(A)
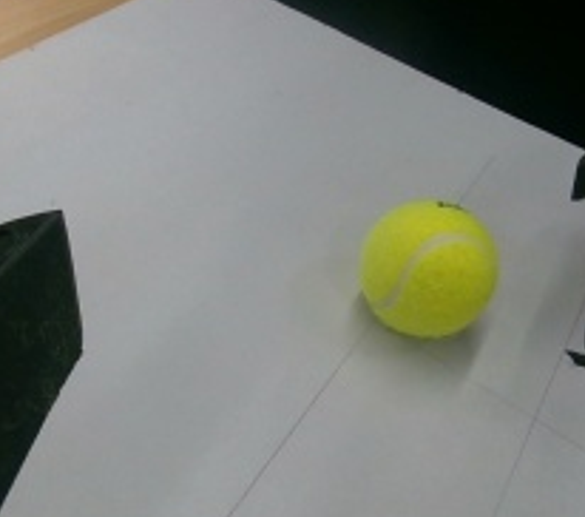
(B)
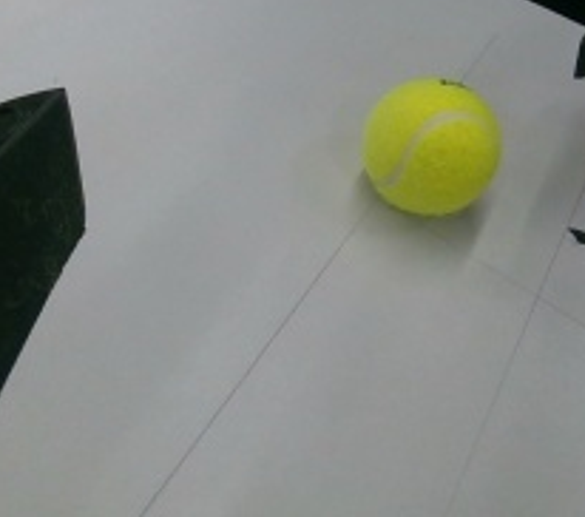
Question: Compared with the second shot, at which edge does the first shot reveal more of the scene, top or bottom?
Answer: top

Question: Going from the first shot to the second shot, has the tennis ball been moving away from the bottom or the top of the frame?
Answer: the bottom

